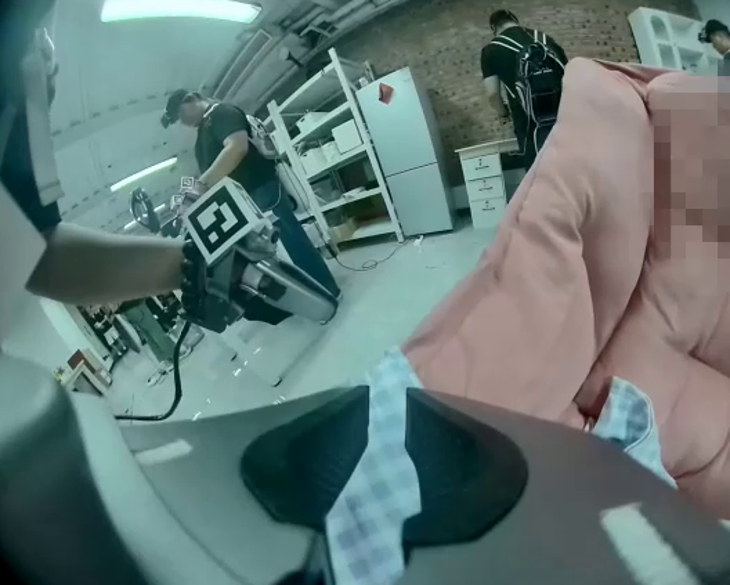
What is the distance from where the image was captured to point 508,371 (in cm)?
14.2

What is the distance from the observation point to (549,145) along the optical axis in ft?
0.487

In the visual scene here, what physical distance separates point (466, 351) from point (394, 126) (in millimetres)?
1963

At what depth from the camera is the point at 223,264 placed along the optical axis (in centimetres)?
18.7

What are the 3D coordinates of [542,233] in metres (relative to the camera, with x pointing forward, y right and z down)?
(0.153, 0.171, -0.057)

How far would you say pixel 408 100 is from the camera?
1265 mm

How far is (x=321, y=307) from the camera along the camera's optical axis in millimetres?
243

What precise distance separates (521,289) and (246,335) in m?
2.042

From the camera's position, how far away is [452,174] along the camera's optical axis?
189.8 cm

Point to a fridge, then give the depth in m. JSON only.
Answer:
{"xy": [408, 144], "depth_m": 1.507}

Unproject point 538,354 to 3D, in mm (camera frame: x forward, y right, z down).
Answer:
(139, 147, 56)

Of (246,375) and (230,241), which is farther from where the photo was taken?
(246,375)

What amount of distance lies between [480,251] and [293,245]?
4.439 feet

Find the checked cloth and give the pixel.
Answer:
(365, 519)

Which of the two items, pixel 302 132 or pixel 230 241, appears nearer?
pixel 230 241

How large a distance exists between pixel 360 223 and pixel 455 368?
2629mm

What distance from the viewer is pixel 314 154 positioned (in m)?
2.034

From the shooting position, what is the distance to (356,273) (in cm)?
193.3

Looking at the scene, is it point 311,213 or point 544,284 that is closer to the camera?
point 544,284
